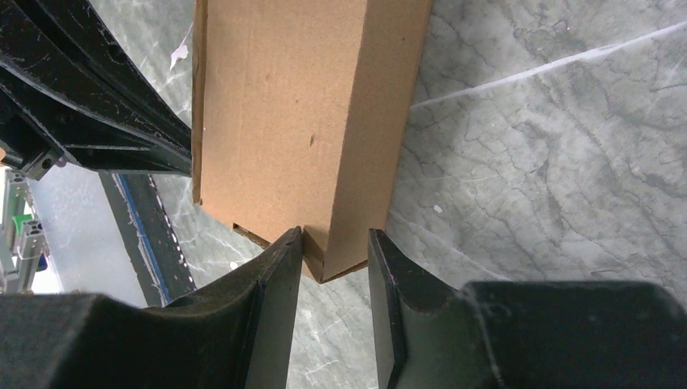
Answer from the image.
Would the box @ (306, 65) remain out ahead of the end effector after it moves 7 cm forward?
No.
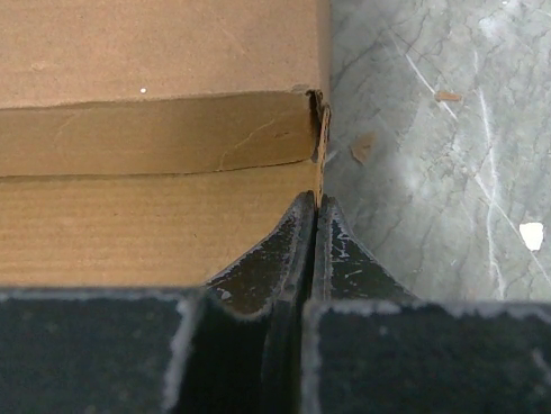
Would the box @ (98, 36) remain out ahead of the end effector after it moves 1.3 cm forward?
Yes.
